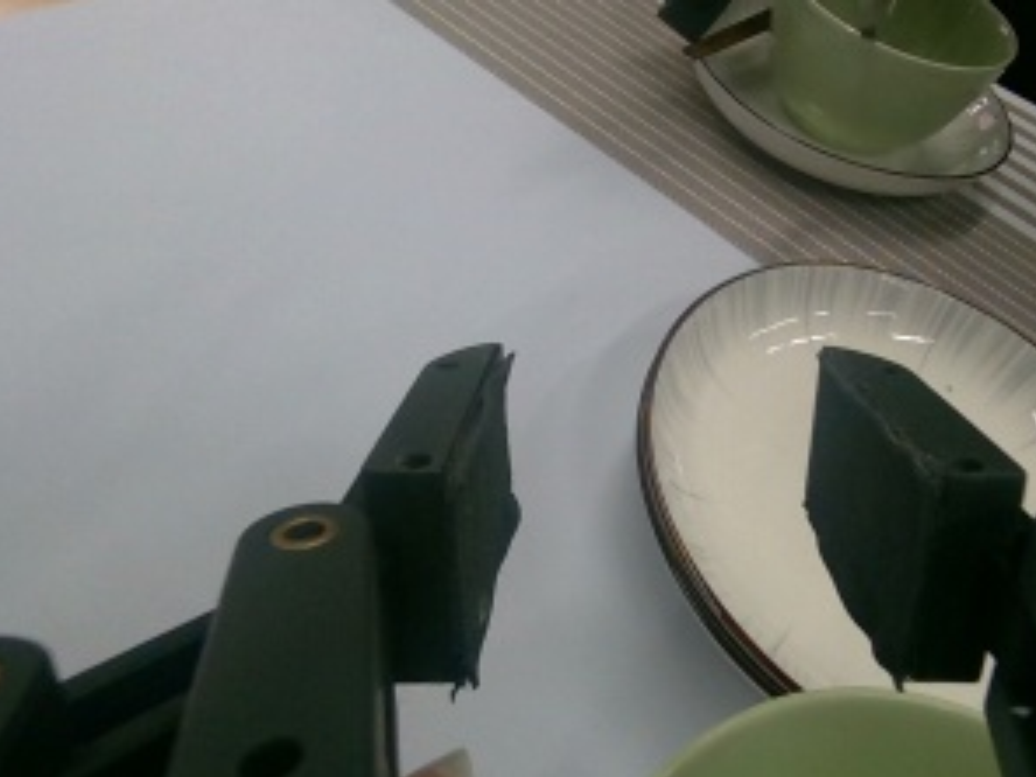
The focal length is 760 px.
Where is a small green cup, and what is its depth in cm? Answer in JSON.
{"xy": [873, 92], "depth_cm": 34.7}
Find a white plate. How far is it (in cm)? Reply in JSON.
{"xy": [733, 376], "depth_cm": 26.3}
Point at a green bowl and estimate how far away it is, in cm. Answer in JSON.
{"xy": [841, 761], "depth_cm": 13.8}
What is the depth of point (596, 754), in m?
0.20
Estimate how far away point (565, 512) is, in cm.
23.9
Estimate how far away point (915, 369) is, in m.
0.29
